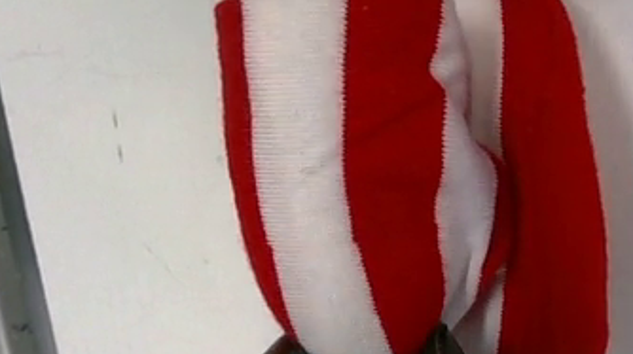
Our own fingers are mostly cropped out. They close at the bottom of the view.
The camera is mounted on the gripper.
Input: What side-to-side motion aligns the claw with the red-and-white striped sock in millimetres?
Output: right 7
